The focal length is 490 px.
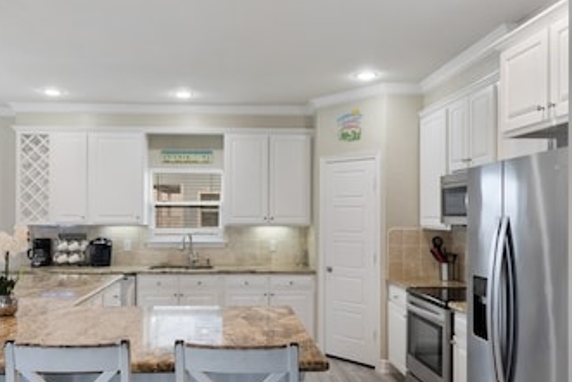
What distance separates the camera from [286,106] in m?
5.60

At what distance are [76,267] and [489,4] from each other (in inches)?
179

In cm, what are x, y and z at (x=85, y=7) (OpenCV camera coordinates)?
(-121, -110, 286)

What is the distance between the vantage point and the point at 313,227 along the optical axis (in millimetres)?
5499

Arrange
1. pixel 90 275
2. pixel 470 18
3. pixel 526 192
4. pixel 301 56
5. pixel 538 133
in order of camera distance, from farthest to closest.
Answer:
pixel 90 275, pixel 301 56, pixel 470 18, pixel 538 133, pixel 526 192

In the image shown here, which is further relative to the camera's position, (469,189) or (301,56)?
(301,56)

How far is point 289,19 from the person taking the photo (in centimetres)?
315

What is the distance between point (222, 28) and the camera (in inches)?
128

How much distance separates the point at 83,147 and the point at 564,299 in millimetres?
4706

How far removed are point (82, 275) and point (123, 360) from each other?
360cm

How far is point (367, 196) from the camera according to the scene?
4809 mm

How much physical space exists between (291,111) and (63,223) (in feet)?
9.34

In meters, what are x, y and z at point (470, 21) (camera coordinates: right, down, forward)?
(1.16, -1.08, 3.32)

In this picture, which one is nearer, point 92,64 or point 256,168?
point 92,64

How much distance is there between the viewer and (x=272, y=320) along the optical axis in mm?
2338

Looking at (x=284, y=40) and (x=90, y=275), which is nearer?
(x=284, y=40)

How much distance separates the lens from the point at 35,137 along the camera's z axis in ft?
17.1

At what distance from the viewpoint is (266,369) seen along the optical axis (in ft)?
4.98

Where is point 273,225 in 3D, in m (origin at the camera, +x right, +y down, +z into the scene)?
(-0.16, 0.39, 5.52)

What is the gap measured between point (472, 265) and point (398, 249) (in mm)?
1851

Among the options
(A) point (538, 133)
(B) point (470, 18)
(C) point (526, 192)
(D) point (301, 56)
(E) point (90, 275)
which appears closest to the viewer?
(C) point (526, 192)

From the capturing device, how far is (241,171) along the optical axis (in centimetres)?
541

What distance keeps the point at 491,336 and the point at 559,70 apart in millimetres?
1302
